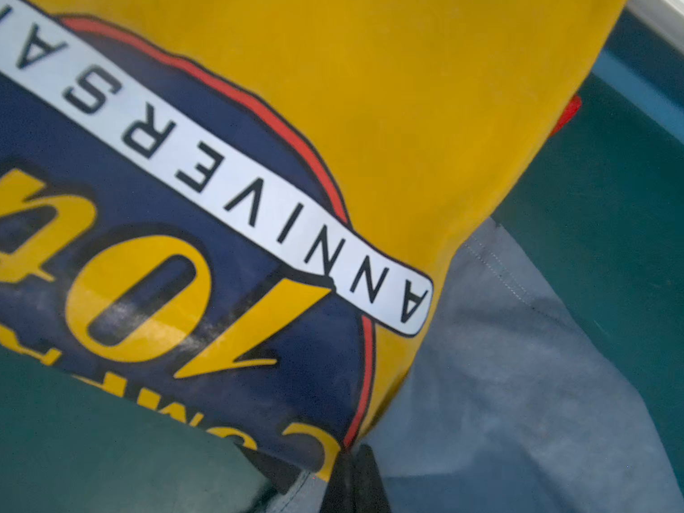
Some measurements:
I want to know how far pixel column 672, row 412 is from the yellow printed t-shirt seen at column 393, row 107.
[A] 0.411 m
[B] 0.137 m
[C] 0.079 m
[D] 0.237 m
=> [D] 0.237 m
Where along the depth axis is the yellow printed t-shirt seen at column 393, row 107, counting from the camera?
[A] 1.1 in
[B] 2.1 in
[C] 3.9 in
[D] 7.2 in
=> [C] 3.9 in
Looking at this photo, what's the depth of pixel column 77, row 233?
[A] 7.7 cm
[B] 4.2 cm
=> [A] 7.7 cm
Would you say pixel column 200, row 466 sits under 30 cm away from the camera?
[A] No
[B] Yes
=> [B] Yes
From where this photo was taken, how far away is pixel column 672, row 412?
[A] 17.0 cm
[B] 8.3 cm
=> [A] 17.0 cm
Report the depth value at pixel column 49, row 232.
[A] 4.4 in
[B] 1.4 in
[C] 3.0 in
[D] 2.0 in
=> [C] 3.0 in
